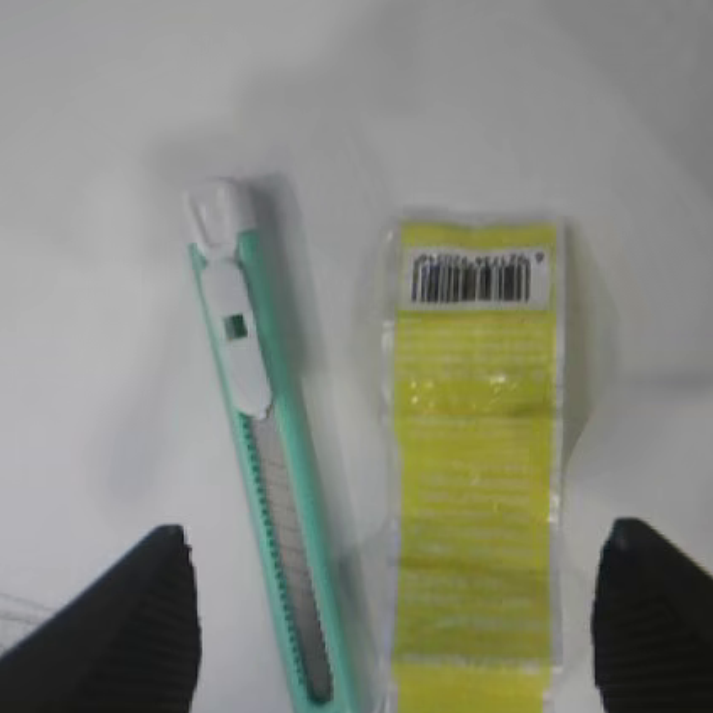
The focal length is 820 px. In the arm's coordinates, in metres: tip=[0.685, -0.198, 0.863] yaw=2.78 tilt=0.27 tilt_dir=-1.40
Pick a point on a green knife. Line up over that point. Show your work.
Green knife: at (268, 464)
Spot straight below the gripper: (421, 441)
Offset right in the picture ≈ -0.035 m
Offset up in the picture ≈ -0.008 m
Picture right, in the arm's axes = (cos(yaw), sin(yaw)) = (cos(2.78), sin(2.78)) = (-0.935, 0.354)
Picture up, in the arm's axes = (-sin(yaw), cos(yaw)) = (-0.354, -0.935)
Move = offset right * picture right + offset up * picture up = -0.035 * (-0.935, 0.354) + (-0.008) * (-0.354, -0.935) = (0.036, -0.005) m
Goal = tip + move = (0.685, -0.198) + (0.036, -0.005) = (0.721, -0.203) m
Distance to move = sqrt(0.036^2 + (-0.005)^2) = 0.036 m
Lined up before the move (within 0.02 m)? 0.036 >= 0.02, so no
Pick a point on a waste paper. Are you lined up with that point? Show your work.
Waste paper: at (474, 508)
Spot straight below the gripper: (421, 441)
Offset right in the picture ≈ 0.011 m
Offset up in the picture ≈ -0.016 m
Picture right, in the arm's axes = (cos(yaw), sin(yaw)) = (cos(2.78), sin(2.78)) = (-0.935, 0.354)
Picture up, in the arm's axes = (-sin(yaw), cos(yaw)) = (-0.354, -0.935)
Move = offset right * picture right + offset up * picture up = 0.011 * (-0.935, 0.354) + (-0.016) * (-0.354, -0.935) = (-0.005, 0.019) m
Goal = tip + move = (0.685, -0.198) + (-0.005, 0.019) = (0.680, -0.179) m
Distance to move = sqrt((-0.005)^2 + 0.019^2) = 0.01965 m
Lined up (within 0.02 m)? 0.01965 < 0.02, so yes
